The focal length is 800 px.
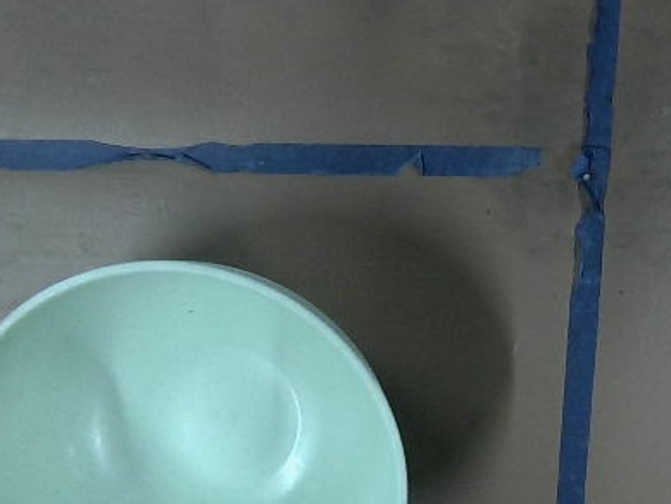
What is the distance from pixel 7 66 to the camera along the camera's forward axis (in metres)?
0.271

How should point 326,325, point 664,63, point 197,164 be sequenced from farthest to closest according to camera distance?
point 197,164 > point 664,63 > point 326,325

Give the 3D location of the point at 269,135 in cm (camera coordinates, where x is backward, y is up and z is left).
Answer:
(-26.5, 3.8, 2.1)

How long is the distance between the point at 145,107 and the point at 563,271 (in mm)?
146

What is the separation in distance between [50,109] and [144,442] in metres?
0.117

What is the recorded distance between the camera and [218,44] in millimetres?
261

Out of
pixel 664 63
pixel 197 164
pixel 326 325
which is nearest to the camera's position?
pixel 326 325

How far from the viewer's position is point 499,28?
0.815 ft

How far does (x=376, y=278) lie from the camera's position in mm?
270

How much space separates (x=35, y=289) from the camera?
287 millimetres

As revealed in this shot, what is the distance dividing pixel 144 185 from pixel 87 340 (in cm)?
5.4

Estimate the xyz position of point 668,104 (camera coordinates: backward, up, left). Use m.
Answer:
(-0.246, 0.047, -0.105)

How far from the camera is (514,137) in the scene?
254 mm

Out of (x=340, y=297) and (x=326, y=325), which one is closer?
(x=326, y=325)

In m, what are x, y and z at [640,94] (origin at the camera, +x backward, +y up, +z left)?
(-0.246, 0.050, -0.096)

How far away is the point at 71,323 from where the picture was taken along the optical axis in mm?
255

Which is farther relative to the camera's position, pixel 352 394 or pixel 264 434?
pixel 264 434

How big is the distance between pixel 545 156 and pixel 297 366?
4.23 inches

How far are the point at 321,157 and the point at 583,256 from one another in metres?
0.092

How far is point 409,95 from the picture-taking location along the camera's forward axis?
25.6 cm

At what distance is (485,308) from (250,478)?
0.103 meters

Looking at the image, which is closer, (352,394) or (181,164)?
(352,394)

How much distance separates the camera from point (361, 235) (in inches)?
10.52
